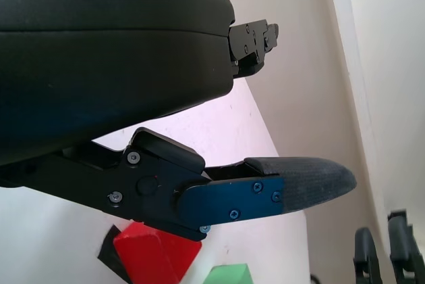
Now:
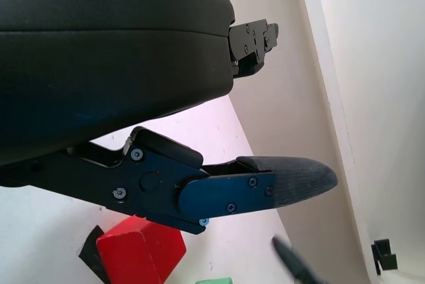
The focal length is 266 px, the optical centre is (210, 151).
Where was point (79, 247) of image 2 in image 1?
[97, 249]
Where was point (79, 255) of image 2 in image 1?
[98, 257]
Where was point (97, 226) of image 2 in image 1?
[113, 226]
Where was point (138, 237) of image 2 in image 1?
[154, 240]
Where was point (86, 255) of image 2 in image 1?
[104, 256]
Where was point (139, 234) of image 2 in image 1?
[155, 237]
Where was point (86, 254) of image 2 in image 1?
[105, 255]
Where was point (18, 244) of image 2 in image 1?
[38, 254]
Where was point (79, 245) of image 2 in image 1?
[97, 247]
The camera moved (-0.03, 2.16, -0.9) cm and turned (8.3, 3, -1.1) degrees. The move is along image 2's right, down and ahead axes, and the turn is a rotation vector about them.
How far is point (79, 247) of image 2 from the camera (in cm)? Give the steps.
Same point in image 1: (97, 249)
Lens distortion: small
Without the rotation = (97, 249) rotated by (-8.3, -3, 1.1) degrees = (69, 296)
Parallax in y = 296 - 247 = 49 px
Pixels from centre = 296 - 151 = 145 px
Depth = (focal length * move down - pixels from centre * move ahead) / parallax = (266 * 2.16 - 145 * (-0.9)) / 49 = (574.56 - (-130.5)) / 49 = 705.06 / 49 = 14.4 cm
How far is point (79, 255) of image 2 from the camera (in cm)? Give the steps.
Same point in image 1: (98, 257)
Lens distortion: small
Without the rotation = (98, 257) rotated by (-8.3, -3, 1.1) degrees = (70, 306)
Parallax in y = 306 - 255 = 51 px
Pixels from centre = 306 - 151 = 155 px
Depth = (focal length * move down - pixels from centre * move ahead) / parallax = (266 * 2.16 - 155 * (-0.9)) / 51 = (574.56 - (-139.5)) / 51 = 714.06 / 51 = 14.0 cm
